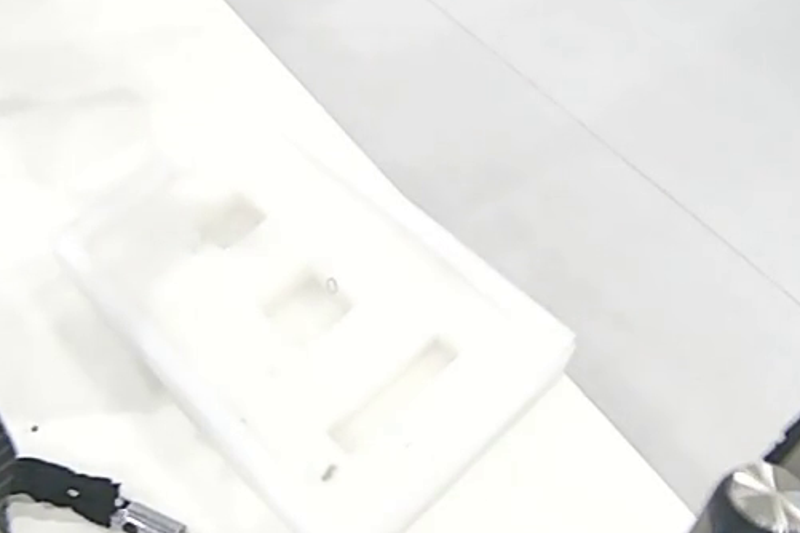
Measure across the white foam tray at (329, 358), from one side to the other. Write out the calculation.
Physical span: about 20.7 cm
Opposite edges: (195, 425), (417, 211)
Apparent span = sqrt((417 - 195)^2 + (425 - 211)^2) = 308 px
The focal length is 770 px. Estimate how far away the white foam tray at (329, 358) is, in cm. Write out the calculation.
Depth = focal length * physical span / apparent span = 770 * 20.7 / 308 = 51.8 cm
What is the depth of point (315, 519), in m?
0.416
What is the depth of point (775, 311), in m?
1.198
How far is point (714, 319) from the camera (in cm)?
118.9
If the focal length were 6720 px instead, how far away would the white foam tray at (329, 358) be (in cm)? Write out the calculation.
Depth = focal length * physical span / apparent span = 6720 * 20.7 / 308 = 451.6 cm
